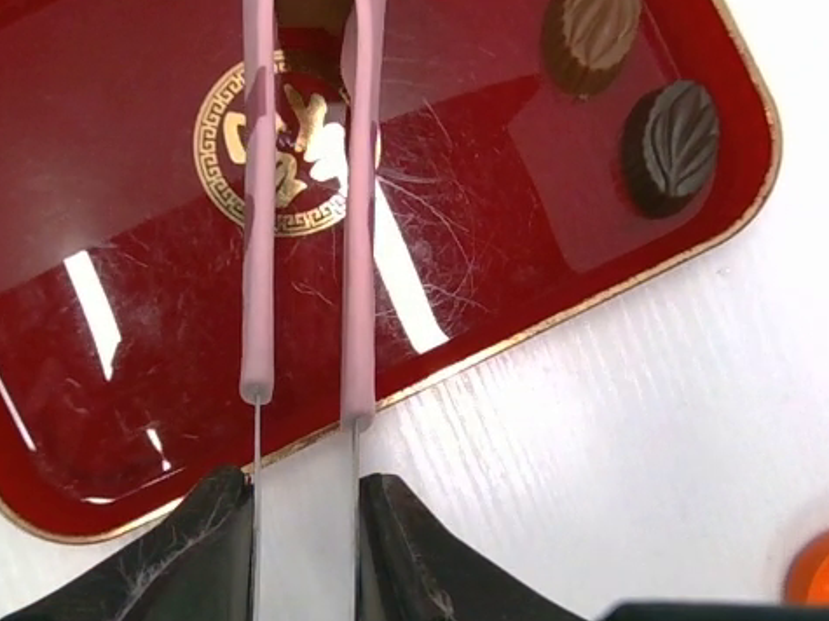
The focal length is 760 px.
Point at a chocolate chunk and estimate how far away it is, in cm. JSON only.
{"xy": [671, 133], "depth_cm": 20.5}
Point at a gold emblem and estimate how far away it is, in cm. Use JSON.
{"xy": [311, 129], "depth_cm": 22.2}
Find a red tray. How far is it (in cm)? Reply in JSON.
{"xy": [23, 102], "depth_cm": 22.6}
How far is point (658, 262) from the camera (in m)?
0.21
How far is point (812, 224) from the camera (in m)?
0.22
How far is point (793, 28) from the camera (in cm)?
21.7
